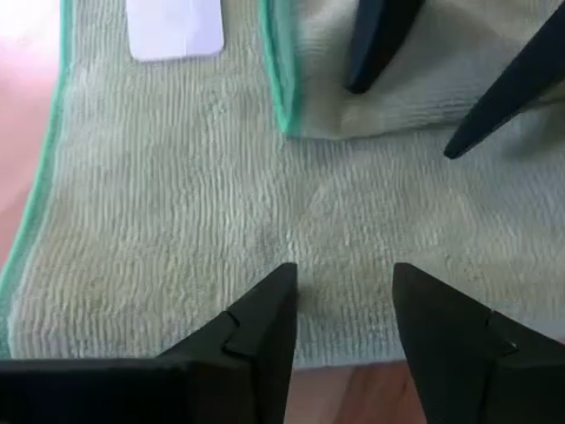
Operator: Would a rightward sideways sweep of the gripper, in the camera's view, be the direction that could clip the white tag seen at (175, 30)?
Robot: no
Operator: Camera's-eye view: which sideways move, left or right, would carry the gripper clear of the green hem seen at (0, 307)?
Robot: right
Operator: Which way in the image should the green hem be dragged so it ends up nearer the white tag seen at (175, 30), left or right?
Robot: right
Operator: To spot the pale green towel seen at (184, 199) near the beginning of an edge-to-edge sweep of the photo, should the sweep begin at the left or right edge?
Robot: left
